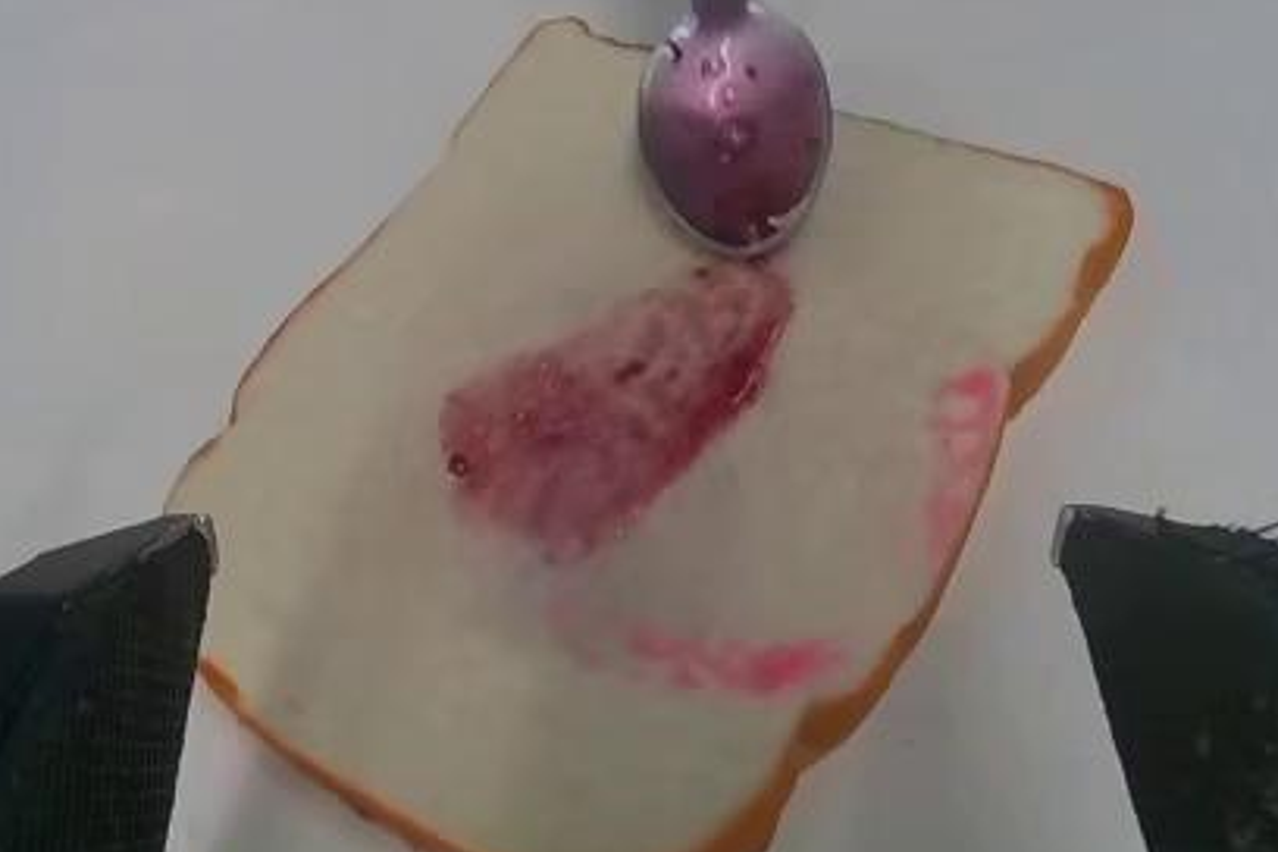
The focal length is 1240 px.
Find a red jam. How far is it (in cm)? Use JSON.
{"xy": [618, 405], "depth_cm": 17.3}
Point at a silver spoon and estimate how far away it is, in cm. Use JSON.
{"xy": [728, 129], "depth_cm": 17.9}
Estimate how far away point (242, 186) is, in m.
0.225
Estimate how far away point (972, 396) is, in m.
0.167
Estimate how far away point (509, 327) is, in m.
0.184
